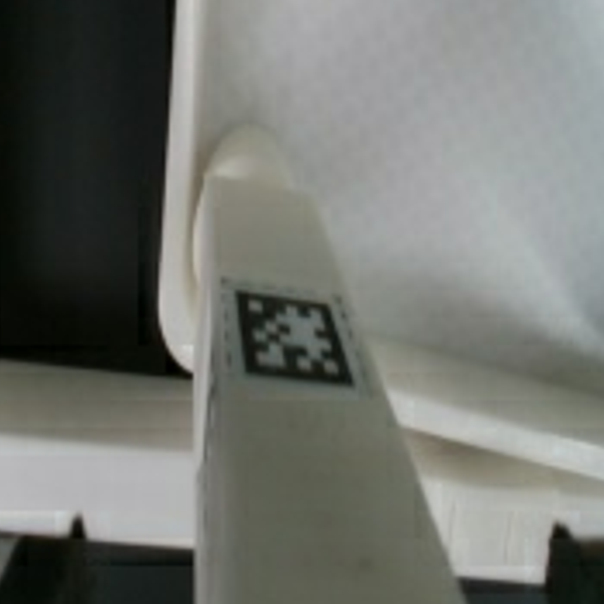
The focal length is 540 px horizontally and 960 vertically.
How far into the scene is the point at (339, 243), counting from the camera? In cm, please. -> The depth is 19.4 cm.
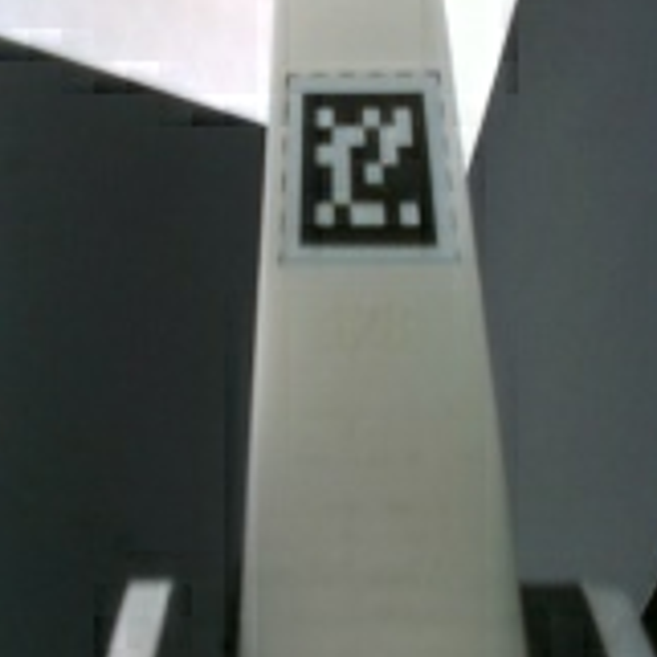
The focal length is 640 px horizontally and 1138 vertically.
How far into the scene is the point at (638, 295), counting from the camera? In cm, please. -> The depth is 26.0 cm.
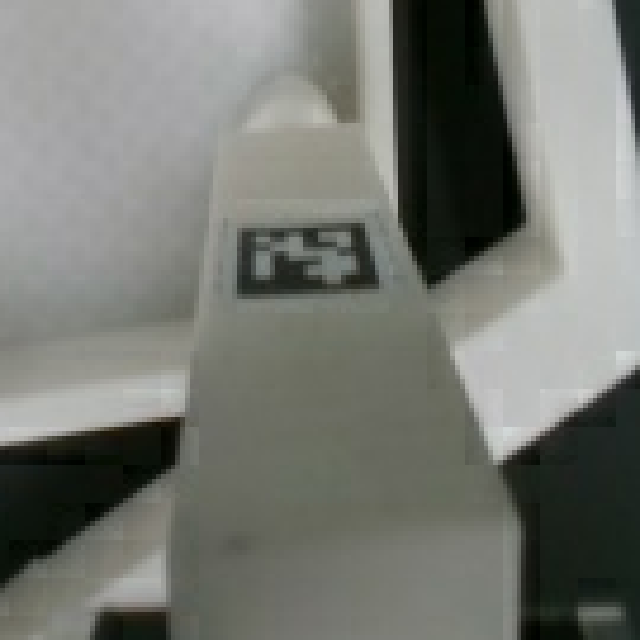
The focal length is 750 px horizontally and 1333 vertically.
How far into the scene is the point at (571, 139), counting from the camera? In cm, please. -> The depth is 17.6 cm.
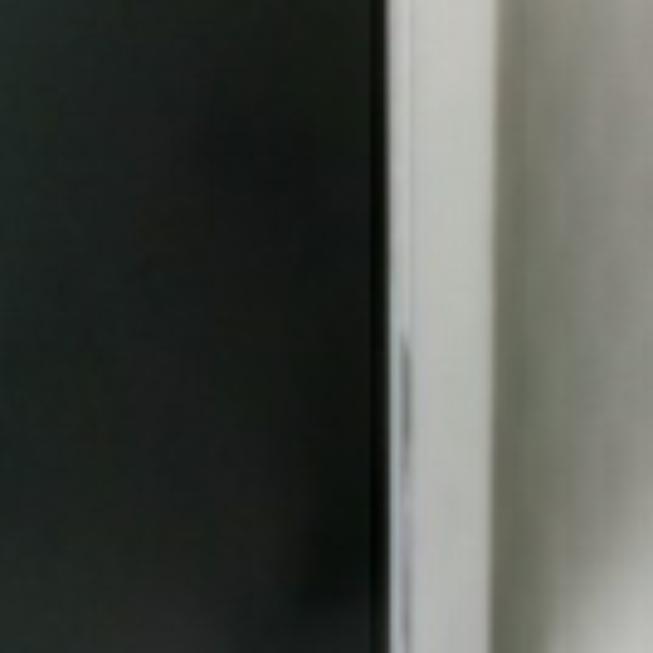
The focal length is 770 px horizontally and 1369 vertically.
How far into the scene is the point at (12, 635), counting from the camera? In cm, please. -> The depth is 9.7 cm.
